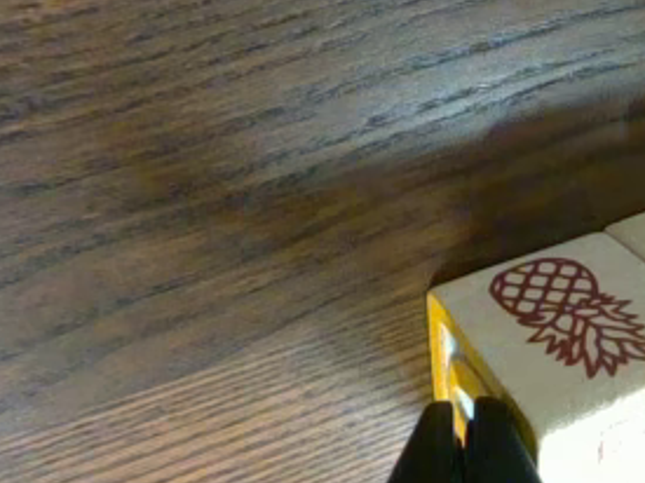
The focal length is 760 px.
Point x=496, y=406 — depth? 88 mm
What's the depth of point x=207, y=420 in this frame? 110 mm
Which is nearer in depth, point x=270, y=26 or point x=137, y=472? Point x=270, y=26
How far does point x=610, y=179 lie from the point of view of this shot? 111 mm
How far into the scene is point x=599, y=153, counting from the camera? 107 mm
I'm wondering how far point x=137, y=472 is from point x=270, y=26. 62 mm
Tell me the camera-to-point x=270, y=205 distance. 96 mm
